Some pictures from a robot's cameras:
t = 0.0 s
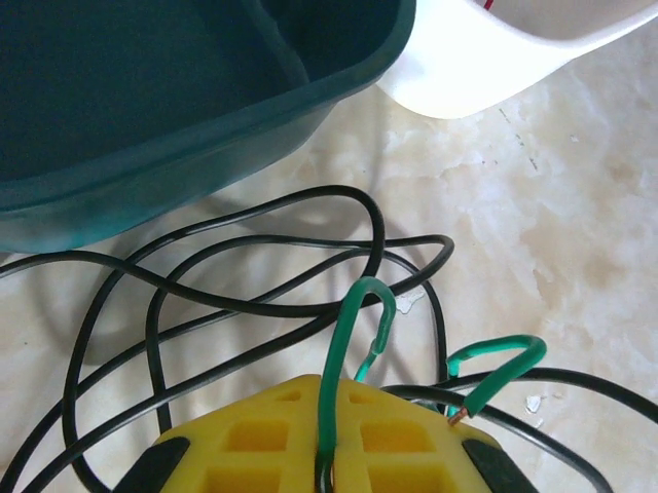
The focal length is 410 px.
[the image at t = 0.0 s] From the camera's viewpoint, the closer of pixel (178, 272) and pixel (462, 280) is pixel (178, 272).
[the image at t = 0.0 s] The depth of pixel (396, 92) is 18 centimeters.
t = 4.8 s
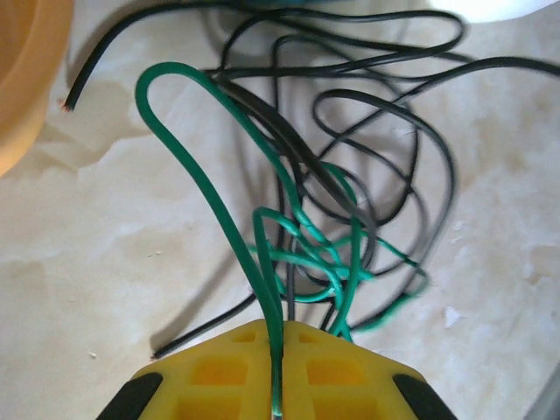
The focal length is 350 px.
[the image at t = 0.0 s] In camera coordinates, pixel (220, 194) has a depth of 15 centimeters.
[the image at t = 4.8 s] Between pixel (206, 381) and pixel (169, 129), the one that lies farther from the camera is pixel (169, 129).
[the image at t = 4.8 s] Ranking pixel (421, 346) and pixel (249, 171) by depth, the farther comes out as pixel (421, 346).
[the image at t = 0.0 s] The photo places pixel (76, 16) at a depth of 15 centimeters.
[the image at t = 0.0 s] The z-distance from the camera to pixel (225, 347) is 14 centimeters.
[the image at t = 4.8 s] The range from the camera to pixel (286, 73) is 16 centimeters.
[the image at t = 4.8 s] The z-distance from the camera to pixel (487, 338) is 22 centimeters.
